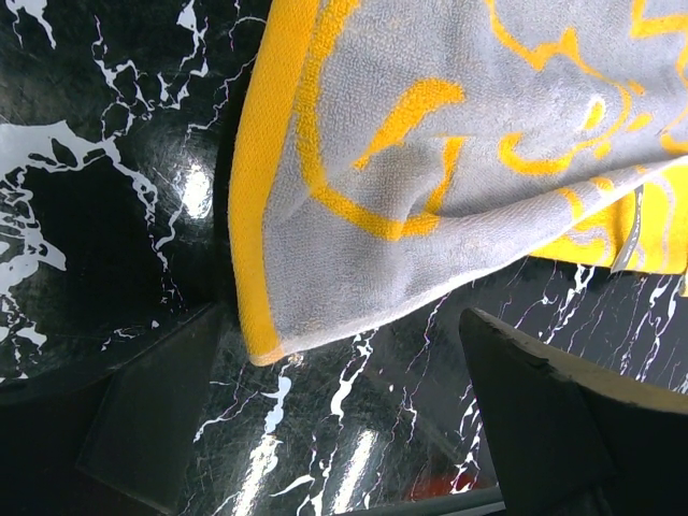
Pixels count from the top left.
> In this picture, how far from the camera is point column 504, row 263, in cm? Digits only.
20
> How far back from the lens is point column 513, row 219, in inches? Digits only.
8
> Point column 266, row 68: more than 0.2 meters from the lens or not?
no
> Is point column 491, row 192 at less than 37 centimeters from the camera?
yes
